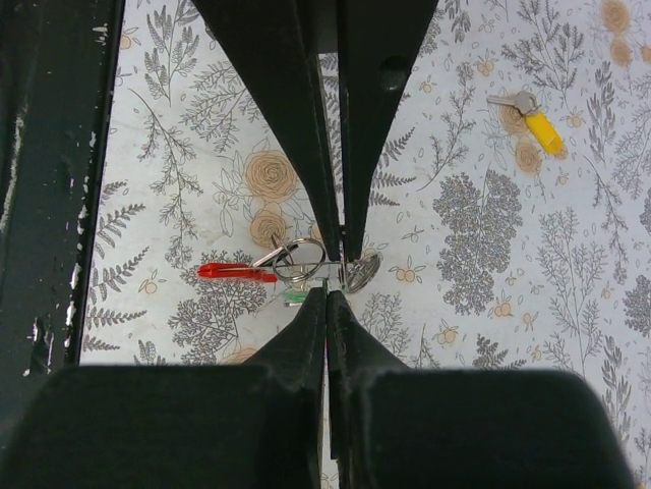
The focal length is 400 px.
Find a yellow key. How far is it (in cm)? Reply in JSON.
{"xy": [541, 127], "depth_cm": 36.5}
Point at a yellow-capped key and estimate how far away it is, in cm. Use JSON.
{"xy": [523, 101], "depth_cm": 36.4}
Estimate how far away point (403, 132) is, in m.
0.331
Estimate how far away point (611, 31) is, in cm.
40.8
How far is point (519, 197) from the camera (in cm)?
35.7
